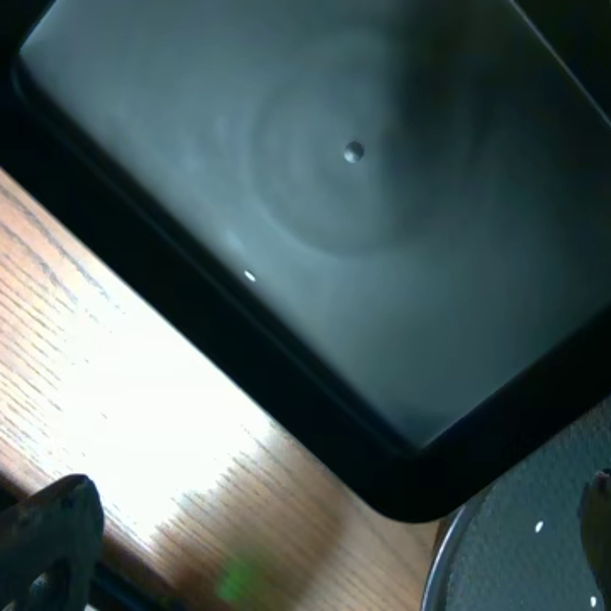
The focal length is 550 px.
To point right at the shallow black tray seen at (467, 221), I need to shift 54 mm right and 1 mm up.
The forward distance from the fingertips along the tool axis to the shallow black tray is 158 mm.
